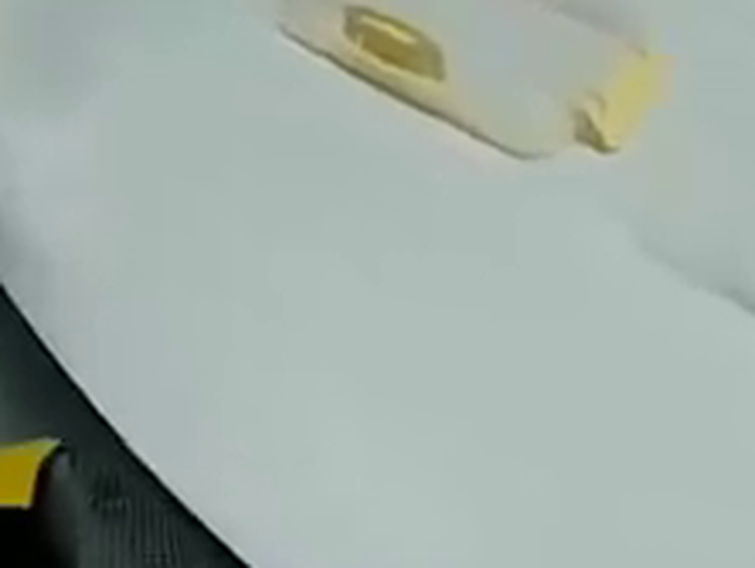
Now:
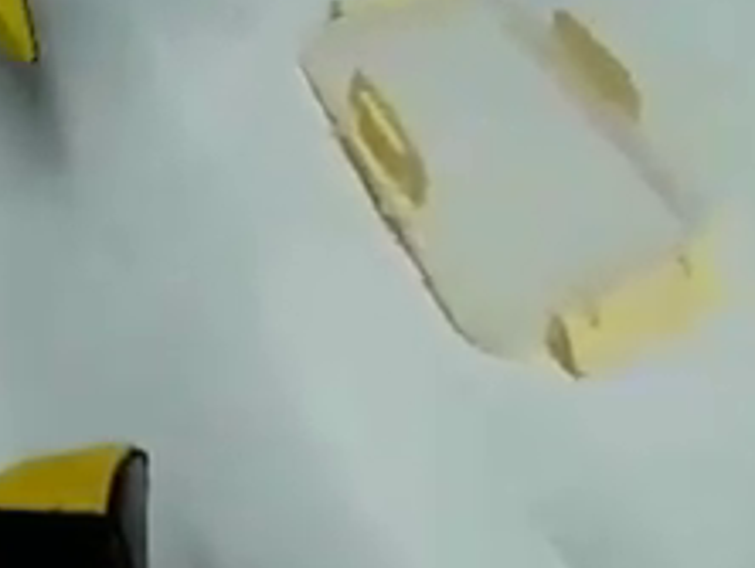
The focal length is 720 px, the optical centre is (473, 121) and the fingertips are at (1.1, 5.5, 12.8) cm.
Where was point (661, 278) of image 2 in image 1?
[631, 69]
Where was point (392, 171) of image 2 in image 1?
[409, 64]
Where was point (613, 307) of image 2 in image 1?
[612, 95]
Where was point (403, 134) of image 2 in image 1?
[411, 30]
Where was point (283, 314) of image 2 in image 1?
[375, 191]
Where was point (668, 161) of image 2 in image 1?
out of view
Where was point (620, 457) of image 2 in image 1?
[670, 190]
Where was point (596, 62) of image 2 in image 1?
out of view
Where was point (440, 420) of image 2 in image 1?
[532, 212]
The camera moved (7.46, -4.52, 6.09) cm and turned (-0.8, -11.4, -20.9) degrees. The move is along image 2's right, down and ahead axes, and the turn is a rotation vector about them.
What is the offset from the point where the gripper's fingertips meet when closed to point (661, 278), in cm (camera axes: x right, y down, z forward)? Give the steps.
Match in image 1: (631, 69)
Lens distortion: small
Corrected for the turn = (631, 69) rotated by (0.8, 11.4, 20.9) degrees = (798, 146)
Disparity in x = 798 - 661 = 137 px
Pixels from centre = 798 - 473 = 325 px
Depth = (focal length * move right - pixels from centre * move ahead) / disparity = (720 * 7.46 - 325 * 6.09) / 137 = (5371.2 - 1979.25) / 137 = 3391.95 / 137 = 24.8 cm
Right of the camera: about 6.7 cm
Down from the camera: about 5.6 cm
From the fingertips = (right, down, depth) - fingertips = (6.7, 5.6, 24.8) - (1.1, 5.5, 12.8) = (5.6, 0.1, 12.0) cm
Would the fingertips close on that exact spot? no
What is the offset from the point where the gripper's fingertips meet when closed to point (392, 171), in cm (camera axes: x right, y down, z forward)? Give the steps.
Match in image 1: (409, 64)
Lens distortion: small
Corrected for the turn = (409, 64) rotated by (0.8, 11.4, 20.9) degrees = (576, 61)
Disparity in x = 576 - 392 = 184 px
Pixels from centre = 576 - 473 = 103 px
Depth = (focal length * move right - pixels from centre * move ahead) / disparity = (720 * 7.46 - 103 * 6.09) / 184 = (5371.2 - 627.27) / 184 = 4743.93 / 184 = 25.8 cm
Right of the camera = (x - centre x) * depth / focal length = (392 - 473) * 25.8 / 720 = -2.9 cm
Down from the camera = (y - centre y) * depth / focal length = (171 - 121) * 25.8 / 720 = 1.8 cm
From the fingertips = (right, down, depth) - fingertips = (-2.9, 1.8, 25.8) - (1.1, 5.5, 12.8) = (-4.0, -3.7, 13.0) cm
Would the fingertips close on that exact spot? no
